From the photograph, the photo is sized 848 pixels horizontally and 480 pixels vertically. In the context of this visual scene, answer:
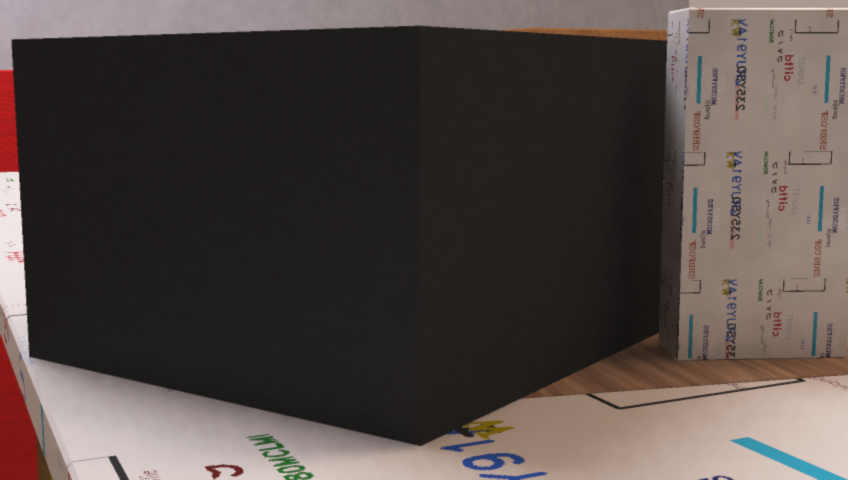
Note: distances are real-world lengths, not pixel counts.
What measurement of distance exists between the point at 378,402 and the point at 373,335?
29 millimetres

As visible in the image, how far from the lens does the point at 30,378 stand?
572 mm

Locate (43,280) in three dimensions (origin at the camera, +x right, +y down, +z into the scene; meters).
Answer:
(-0.202, 0.021, 0.587)

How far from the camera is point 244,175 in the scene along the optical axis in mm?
494

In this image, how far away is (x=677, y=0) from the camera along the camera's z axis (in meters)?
5.462

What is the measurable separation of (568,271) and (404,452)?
0.148m

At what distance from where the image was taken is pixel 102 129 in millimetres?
545

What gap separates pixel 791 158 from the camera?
1.894 feet

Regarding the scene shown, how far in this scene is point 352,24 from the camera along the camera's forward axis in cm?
384.1

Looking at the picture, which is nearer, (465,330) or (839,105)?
(465,330)

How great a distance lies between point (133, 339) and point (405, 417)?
0.167 m

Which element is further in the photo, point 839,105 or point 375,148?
point 839,105

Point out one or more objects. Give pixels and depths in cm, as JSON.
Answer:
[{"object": "box", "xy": [755, 184], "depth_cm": 57.8}]

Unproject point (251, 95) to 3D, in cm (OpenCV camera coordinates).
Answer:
(-7.6, -6.3, 48.6)

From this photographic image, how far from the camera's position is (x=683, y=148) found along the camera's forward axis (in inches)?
22.63

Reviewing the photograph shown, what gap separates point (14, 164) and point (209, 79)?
1.957 metres

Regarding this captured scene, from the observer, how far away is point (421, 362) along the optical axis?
451 mm

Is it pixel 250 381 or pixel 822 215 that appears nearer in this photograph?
pixel 250 381
